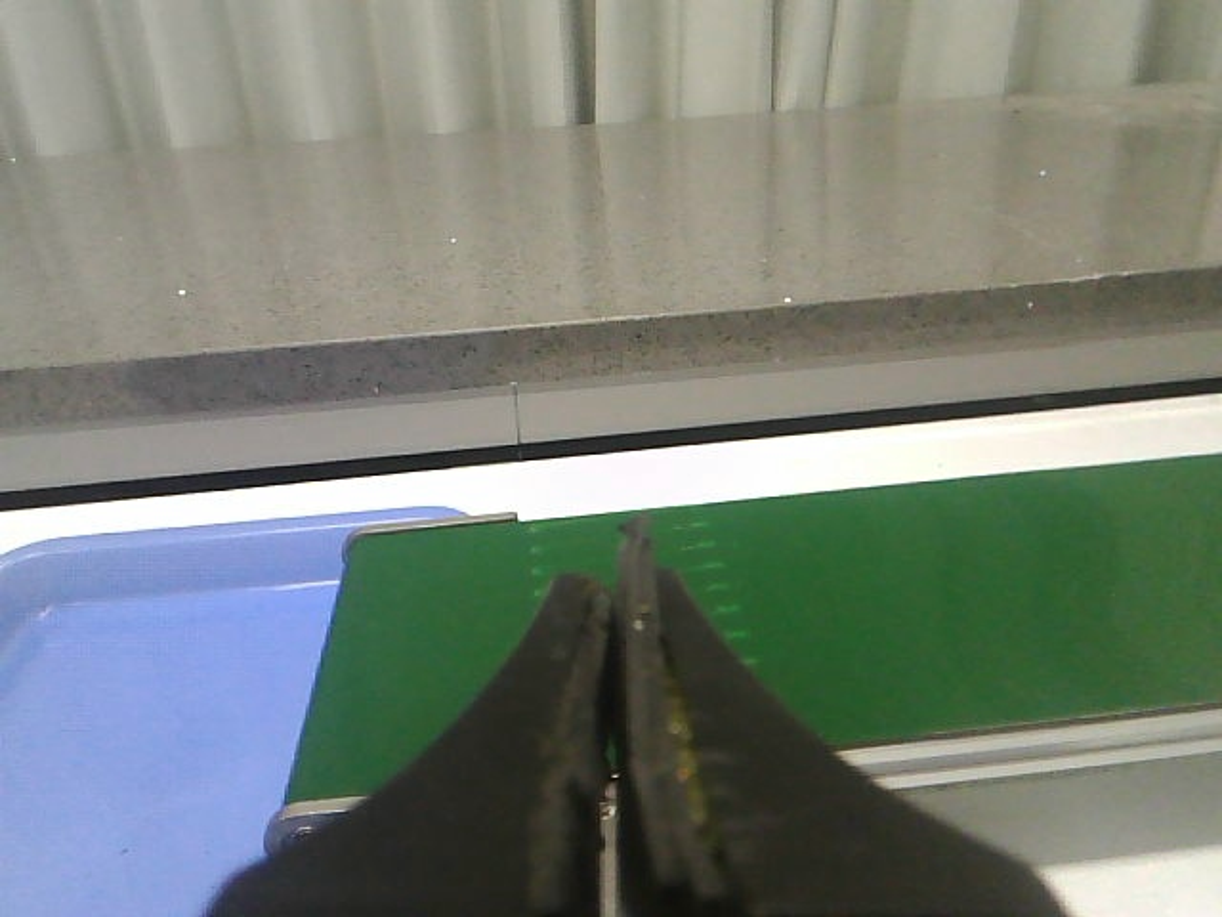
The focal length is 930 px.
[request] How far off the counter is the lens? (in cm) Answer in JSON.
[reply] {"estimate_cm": 23.0}
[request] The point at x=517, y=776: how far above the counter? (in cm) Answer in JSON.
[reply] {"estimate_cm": 17.4}
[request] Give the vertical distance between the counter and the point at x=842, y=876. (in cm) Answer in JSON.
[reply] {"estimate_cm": 17.7}
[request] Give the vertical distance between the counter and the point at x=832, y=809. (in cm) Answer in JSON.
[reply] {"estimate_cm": 17.5}
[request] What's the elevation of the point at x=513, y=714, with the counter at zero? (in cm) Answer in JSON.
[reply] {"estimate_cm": 17.0}
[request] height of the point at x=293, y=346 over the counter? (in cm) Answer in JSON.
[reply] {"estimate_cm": 0.0}
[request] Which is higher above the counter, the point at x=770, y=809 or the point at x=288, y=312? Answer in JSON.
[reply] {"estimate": "point at x=770, y=809"}
